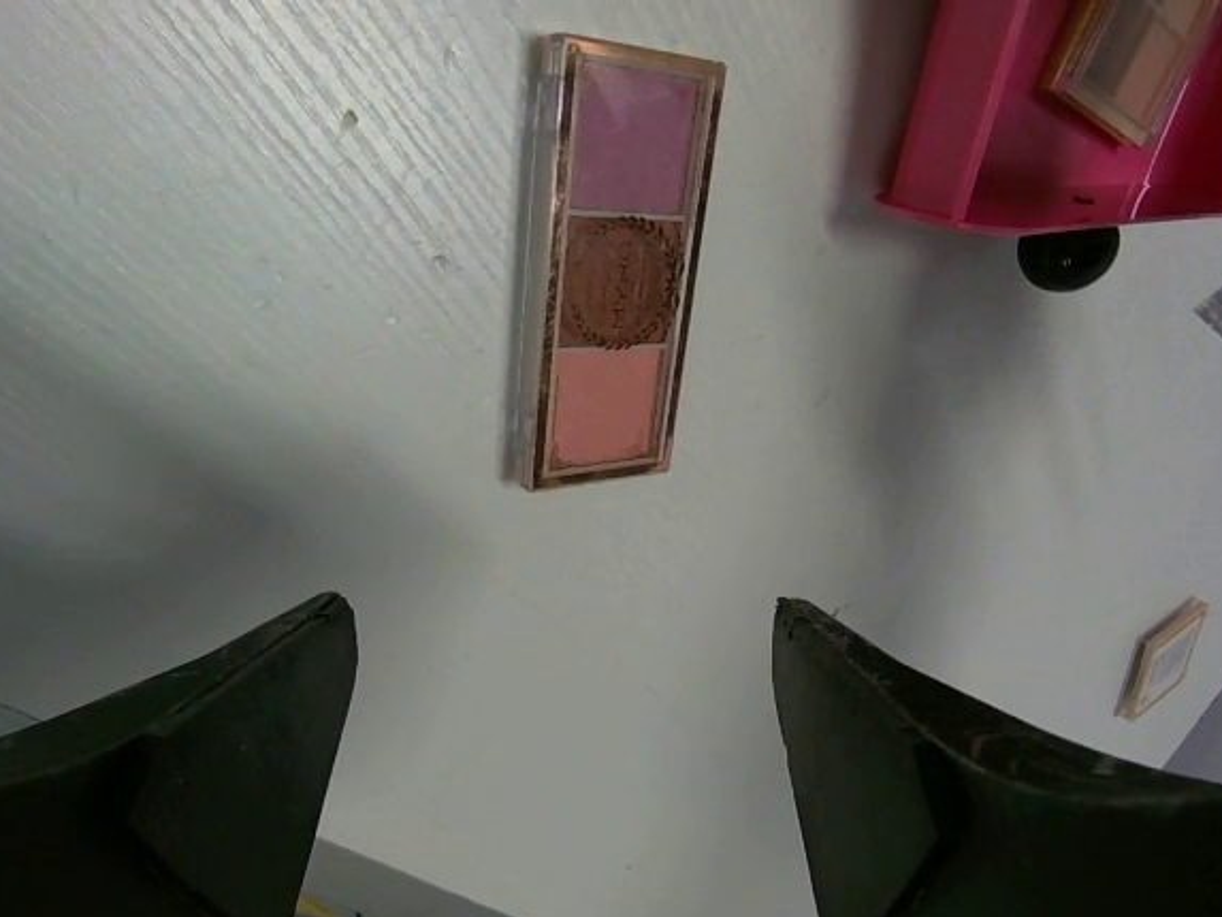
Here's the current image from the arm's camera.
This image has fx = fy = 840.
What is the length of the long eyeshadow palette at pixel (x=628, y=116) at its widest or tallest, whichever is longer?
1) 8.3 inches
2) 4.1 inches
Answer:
2
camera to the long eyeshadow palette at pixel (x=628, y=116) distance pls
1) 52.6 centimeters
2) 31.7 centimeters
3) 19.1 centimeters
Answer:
3
